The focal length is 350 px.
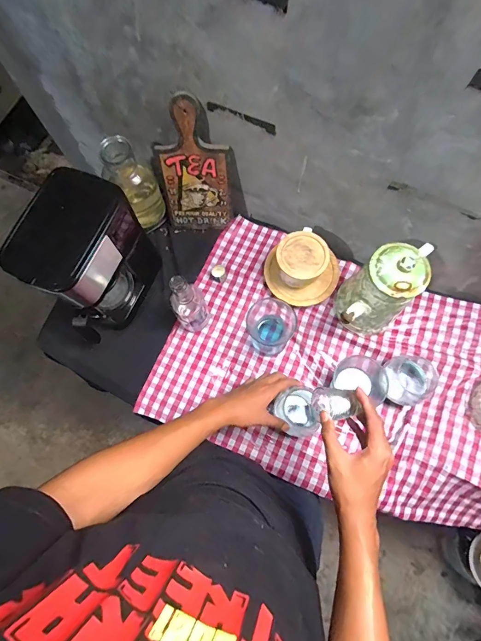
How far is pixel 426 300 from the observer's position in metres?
0.752

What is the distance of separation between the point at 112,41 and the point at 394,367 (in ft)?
2.543

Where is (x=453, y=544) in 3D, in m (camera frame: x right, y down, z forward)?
(0.744, 0.784, 1.222)

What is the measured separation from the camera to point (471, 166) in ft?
1.603

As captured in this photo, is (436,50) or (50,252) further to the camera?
(50,252)

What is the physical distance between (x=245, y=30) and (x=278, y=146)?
0.181 metres

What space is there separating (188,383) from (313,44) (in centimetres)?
58.6

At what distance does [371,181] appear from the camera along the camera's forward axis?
0.588 m

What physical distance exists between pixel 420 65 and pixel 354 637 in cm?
60.7

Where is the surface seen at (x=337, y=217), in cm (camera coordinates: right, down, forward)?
(19.7, -20.8, 70.7)

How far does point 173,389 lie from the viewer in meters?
0.716

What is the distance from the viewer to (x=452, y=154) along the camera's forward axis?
1.590 ft

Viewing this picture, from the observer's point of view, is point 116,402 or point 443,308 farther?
point 116,402

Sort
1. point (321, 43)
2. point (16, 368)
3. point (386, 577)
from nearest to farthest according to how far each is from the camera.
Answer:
point (321, 43) → point (386, 577) → point (16, 368)

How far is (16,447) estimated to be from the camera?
140.2 cm

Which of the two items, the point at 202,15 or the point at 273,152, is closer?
the point at 202,15

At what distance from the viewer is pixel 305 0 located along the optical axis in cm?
39.4

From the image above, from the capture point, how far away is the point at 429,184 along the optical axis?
55.0 centimetres

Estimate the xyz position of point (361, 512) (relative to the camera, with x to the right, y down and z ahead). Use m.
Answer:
(0.138, 0.219, 0.399)

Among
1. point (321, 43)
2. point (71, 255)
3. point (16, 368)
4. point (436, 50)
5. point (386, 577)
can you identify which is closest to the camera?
point (436, 50)

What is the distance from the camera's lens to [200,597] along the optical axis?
0.853 feet

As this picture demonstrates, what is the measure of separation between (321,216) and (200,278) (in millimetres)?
294

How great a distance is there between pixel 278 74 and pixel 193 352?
1.664 ft
